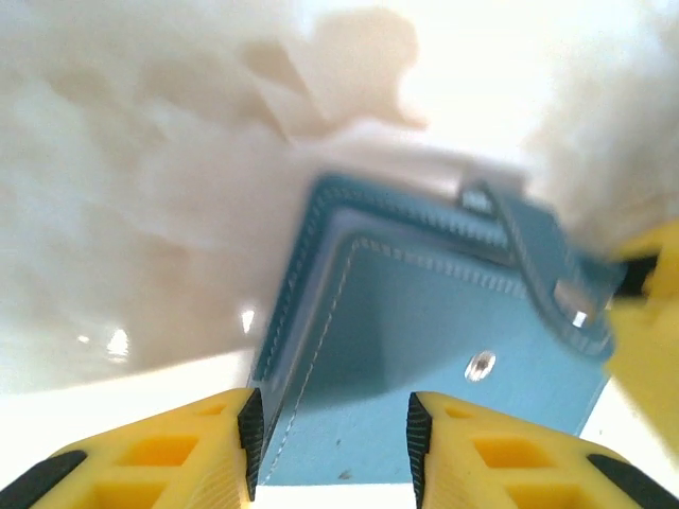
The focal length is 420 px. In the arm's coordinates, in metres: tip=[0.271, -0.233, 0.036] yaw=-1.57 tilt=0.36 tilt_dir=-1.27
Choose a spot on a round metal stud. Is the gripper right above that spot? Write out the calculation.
Round metal stud: pixel (482, 363)
Going straight down, the gripper lands at: (331, 400)
Gap right in the picture ≈ 0.042 m
Gap up in the picture ≈ 0.001 m
Picture right, in the arm's axes = (cos(yaw), sin(yaw)) = (cos(-1.57), sin(-1.57)) = (0.001, -1.000)
Picture up, in the arm's axes = (-sin(yaw), cos(yaw)) = (1.000, 0.001)
Move = gap right * picture right + gap up * picture up = 0.042 * (0.001, -1.000) + 0.001 * (1.000, 0.001) = (0.001, -0.042) m
Goal = tip + move = (0.271, -0.233) + (0.001, -0.042) = (0.272, -0.275) m
Distance to move = sqrt(0.001^2 + (-0.042)^2) = 0.042 m
Lined up (within 0.02 m)? 0.042 >= 0.02, so no
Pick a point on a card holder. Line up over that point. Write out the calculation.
Card holder: pixel (468, 299)
Going straight down, the gripper lands at: (331, 400)
Gap right in the picture ≈ 0.033 m
Gap up in the picture ≈ 0.021 m
Picture right, in the arm's axes = (cos(yaw), sin(yaw)) = (cos(-1.57), sin(-1.57)) = (0.001, -1.000)
Picture up, in the arm's axes = (-sin(yaw), cos(yaw)) = (1.000, 0.001)
Move = gap right * picture right + gap up * picture up = 0.033 * (0.001, -1.000) + 0.021 * (1.000, 0.001) = (0.021, -0.033) m
Goal = tip + move = (0.271, -0.233) + (0.021, -0.033) = (0.292, -0.266) m
Distance to move = sqrt(0.021^2 + (-0.033)^2) = 0.039 m
Already lined up (within 0.02 m)? 0.039 >= 0.02, so no
